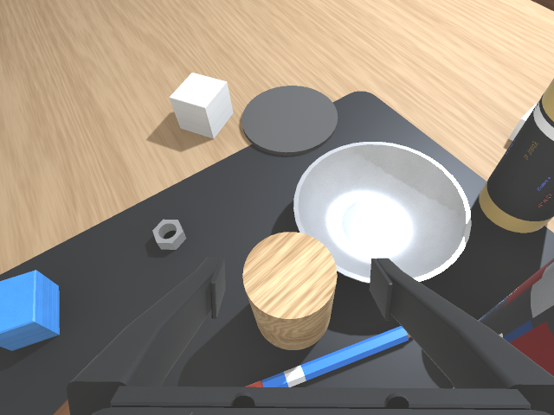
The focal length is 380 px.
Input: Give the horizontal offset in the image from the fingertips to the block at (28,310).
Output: From here, 15.6 cm left.
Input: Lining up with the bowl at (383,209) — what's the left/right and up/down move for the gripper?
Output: Move 6.8 cm right and 0.7 cm up to align with the bowl.
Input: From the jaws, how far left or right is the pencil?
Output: It's 2.3 cm right.
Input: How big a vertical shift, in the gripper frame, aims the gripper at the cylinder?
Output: About 1.0 cm down.
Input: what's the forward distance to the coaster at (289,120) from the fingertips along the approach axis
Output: About 17.4 cm, forward only.
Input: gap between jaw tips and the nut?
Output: I estimate 13.3 cm.
